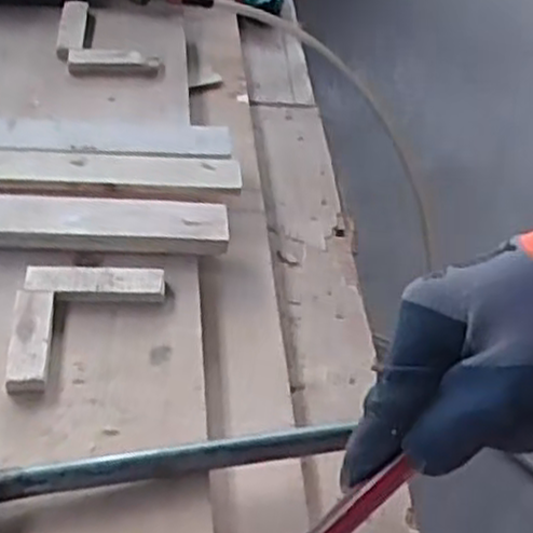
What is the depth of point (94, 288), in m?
0.675
